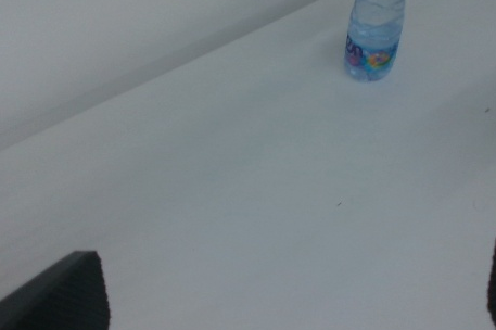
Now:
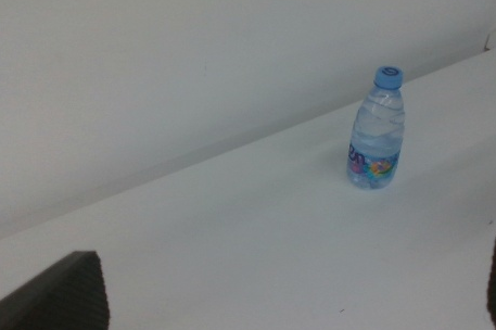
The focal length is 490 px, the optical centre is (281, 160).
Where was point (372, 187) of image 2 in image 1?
[370, 79]
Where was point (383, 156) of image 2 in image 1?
[381, 48]
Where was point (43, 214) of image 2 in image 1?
[43, 118]
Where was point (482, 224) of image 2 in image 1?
[479, 112]
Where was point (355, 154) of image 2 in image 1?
[352, 46]
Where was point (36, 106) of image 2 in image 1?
[17, 9]
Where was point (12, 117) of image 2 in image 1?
out of view
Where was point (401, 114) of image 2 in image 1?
[400, 1]
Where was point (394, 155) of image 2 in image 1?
[393, 45]
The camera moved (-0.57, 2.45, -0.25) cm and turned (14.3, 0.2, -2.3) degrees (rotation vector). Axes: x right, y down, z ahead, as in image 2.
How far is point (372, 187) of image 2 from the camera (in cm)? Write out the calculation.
Match in image 1: (370, 79)
Lens distortion: small
Without the rotation = (370, 79) rotated by (-14.3, -0.2, 2.3) degrees = (368, 206)
Parallax in y = 206 − 187 = 19 px
Pixels from centre = 206 − 160 = 46 px
Depth = (focal length × move down − pixels from centre × move ahead) / parallax = (490 × 2.45 − 46 × (-0.25)) / 19 = (1200.5 − (-11.5)) / 19 = 1212 / 19 = 63.8 cm
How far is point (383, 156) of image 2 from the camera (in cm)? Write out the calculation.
Match in image 1: (381, 48)
Lens distortion: small
Without the rotation = (381, 48) rotated by (-14.3, -0.2, 2.3) degrees = (379, 176)
Parallax in y = 176 − 156 = 20 px
Pixels from centre = 176 − 160 = 16 px
Depth = (focal length × move down − pixels from centre × move ahead) / parallax = (490 × 2.45 − 16 × (-0.25)) / 20 = (1200.5 − (-4)) / 20 = 1204.5 / 20 = 60.2 cm
